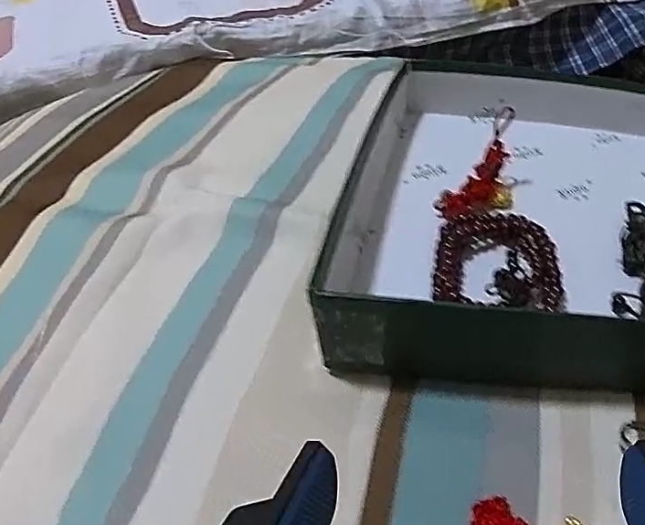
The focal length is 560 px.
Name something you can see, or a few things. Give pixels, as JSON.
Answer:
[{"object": "dark red bead bracelet", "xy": [499, 262]}]

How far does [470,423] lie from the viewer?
166 mm

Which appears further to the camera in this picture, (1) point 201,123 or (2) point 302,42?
(2) point 302,42

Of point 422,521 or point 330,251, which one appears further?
point 330,251

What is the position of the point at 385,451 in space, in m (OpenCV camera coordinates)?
(0.018, 0.056, 0.162)

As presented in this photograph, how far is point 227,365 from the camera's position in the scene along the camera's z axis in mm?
197

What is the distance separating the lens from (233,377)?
192mm

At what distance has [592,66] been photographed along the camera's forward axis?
73.4 cm

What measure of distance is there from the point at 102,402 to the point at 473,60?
26.44 inches

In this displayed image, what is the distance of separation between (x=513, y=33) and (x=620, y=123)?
47.3cm

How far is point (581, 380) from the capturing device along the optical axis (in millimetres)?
165

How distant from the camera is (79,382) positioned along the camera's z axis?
7.74 inches

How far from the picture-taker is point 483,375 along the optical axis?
0.17m

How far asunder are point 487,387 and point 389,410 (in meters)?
0.03

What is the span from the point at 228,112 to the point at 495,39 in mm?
491

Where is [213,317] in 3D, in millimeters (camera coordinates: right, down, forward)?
(-43, 20, 216)

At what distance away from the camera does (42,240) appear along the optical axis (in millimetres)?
275

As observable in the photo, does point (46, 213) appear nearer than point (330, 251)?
No
